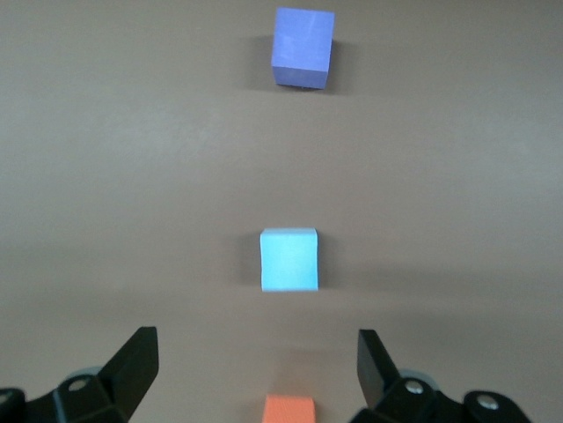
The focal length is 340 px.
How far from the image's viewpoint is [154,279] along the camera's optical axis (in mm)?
432

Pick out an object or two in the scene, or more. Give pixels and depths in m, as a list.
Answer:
- orange block [289, 409]: 0.413 m
- blue block [289, 259]: 0.362 m
- purple block [303, 48]: 0.350 m

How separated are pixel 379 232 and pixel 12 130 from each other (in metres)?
0.479

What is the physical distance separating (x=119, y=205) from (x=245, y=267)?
0.178 metres

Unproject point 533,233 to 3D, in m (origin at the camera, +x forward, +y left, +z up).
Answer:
(0.408, -0.302, -0.025)

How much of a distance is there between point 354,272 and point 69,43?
1.487 ft

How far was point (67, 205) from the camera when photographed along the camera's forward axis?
43.1 centimetres

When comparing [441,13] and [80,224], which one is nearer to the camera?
[441,13]

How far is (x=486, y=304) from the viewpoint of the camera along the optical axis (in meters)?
0.415

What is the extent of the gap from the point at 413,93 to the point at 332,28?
0.424 ft

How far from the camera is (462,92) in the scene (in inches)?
15.82

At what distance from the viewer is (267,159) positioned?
0.416 meters

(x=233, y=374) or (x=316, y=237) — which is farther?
(x=233, y=374)

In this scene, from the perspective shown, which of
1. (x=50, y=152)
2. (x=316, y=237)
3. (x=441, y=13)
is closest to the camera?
(x=316, y=237)

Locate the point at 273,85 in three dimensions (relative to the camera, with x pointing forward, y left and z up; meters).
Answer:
(0.411, 0.013, 0.154)

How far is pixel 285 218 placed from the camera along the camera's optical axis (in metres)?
0.420

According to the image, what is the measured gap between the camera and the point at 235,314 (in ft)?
1.410

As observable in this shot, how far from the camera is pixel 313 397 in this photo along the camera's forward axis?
43.2 cm
